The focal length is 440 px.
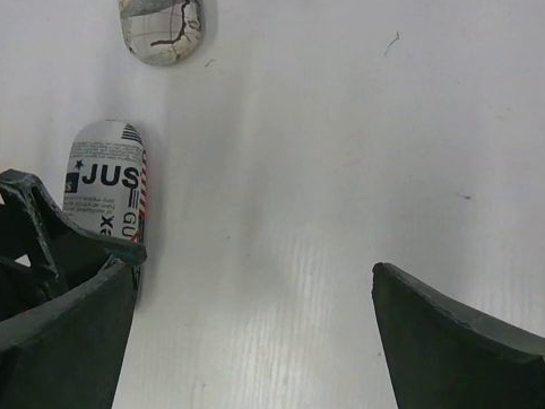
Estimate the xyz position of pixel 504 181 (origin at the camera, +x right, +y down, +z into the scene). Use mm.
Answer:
(134, -13, 258)

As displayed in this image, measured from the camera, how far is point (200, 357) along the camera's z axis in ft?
1.020

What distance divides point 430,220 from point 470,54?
105 millimetres

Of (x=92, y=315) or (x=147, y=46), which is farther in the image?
(x=147, y=46)

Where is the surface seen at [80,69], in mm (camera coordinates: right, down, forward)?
(-170, -120, 389)

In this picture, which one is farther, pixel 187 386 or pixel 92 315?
pixel 187 386

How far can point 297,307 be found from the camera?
0.955 feet

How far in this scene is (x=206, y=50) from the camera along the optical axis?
34.4 cm

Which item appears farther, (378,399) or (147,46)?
(147,46)

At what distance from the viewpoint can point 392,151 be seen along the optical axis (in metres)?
0.283

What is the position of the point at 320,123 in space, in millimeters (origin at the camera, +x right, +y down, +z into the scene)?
(32, -55, 303)

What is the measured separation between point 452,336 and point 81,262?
0.205 meters

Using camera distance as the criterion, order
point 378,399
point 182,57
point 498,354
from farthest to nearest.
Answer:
point 182,57
point 378,399
point 498,354

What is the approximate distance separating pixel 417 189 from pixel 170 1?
0.720 feet

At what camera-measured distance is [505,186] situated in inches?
10.13

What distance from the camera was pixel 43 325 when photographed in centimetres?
8.8

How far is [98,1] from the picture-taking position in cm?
39.2

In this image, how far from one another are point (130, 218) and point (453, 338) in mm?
268

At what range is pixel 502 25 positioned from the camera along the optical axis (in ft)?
0.888

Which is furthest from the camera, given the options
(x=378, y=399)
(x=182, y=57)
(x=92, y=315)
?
(x=182, y=57)

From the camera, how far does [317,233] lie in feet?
0.962

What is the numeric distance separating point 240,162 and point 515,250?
0.602ft

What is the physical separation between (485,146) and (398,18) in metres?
0.102
